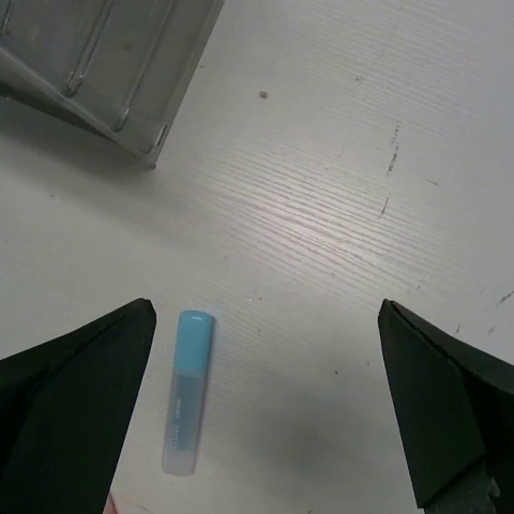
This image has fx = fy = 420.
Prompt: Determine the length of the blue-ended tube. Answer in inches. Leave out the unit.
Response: 4.8

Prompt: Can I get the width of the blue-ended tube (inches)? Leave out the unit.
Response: 1.0

